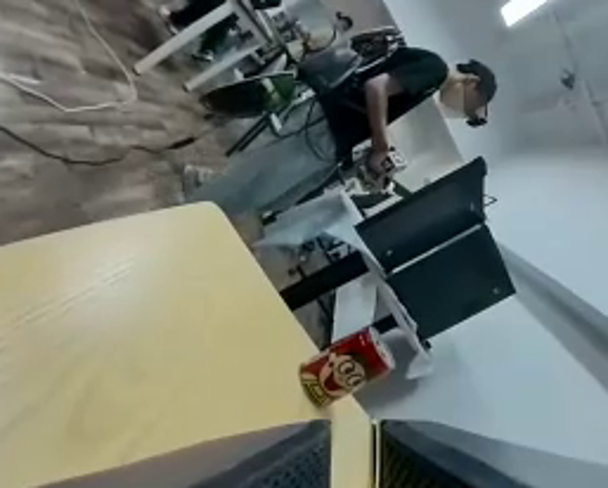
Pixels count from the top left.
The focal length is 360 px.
Q1. Does the spot at column 289, row 129 lie farther from the camera than the spot at column 173, row 20?
Options: No | Yes
A1. No

Q2. Quick one: how much further out is the spot at column 573, row 117 than the spot at column 408, row 84?
Options: 1.6 metres | 3.4 metres
A2. 1.6 metres

Q3. Need the farther of the spot at column 209, row 264 and the spot at column 469, row 278 from the camera.
Options: the spot at column 209, row 264 | the spot at column 469, row 278
A3. the spot at column 469, row 278

Q4. What's the distance to the spot at column 507, row 48 from the camera position?
Options: 3.6 metres | 5.8 metres | 2.2 metres | 1.3 metres
A4. 3.6 metres

